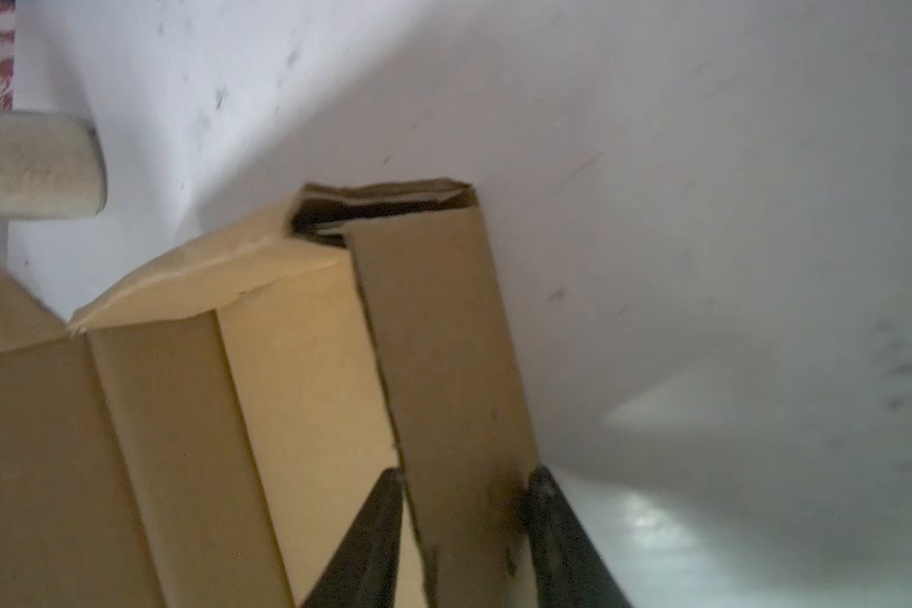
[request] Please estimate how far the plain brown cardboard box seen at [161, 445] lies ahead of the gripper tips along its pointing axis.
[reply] 0.054 meters forward.
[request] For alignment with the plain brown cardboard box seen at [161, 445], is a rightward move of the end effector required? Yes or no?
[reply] No
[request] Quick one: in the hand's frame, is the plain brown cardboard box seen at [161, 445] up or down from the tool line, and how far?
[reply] 0.050 meters down.
